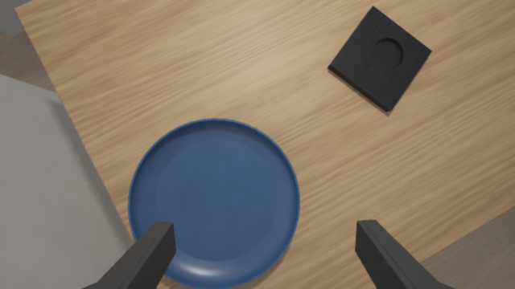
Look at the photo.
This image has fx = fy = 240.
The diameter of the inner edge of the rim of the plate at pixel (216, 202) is 191 millimetres.
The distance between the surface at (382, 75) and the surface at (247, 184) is 224 millimetres.
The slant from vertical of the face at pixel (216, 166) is 90°.
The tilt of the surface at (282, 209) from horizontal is 27°.
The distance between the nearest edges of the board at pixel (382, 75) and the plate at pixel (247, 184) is 125 millimetres.
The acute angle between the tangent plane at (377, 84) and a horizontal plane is 0°.
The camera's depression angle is 85°.
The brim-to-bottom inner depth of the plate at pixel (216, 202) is 21 millimetres.
